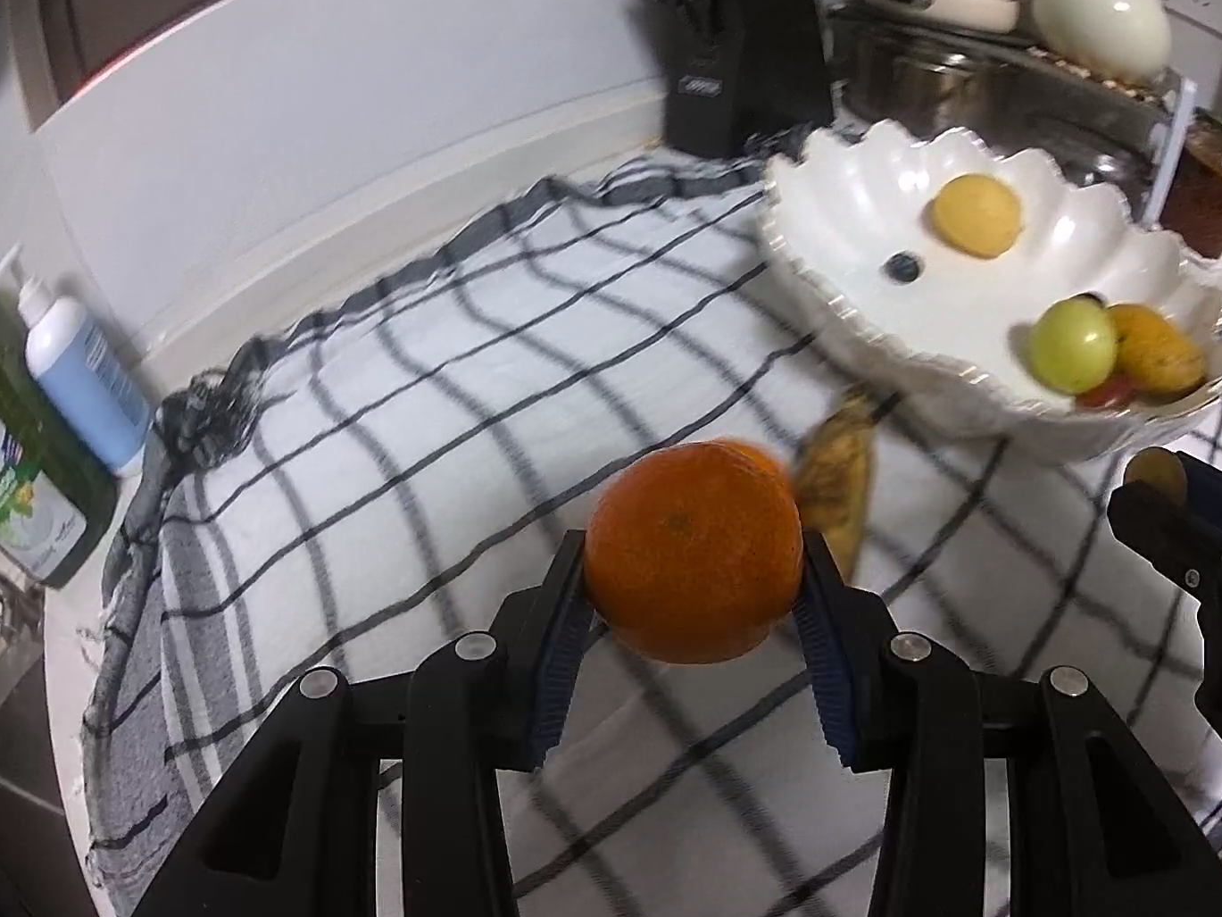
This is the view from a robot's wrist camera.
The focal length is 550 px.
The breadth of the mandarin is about 43 millimeters.
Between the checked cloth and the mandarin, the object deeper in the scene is the checked cloth.
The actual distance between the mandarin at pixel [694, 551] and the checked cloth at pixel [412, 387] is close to 238 millimeters.
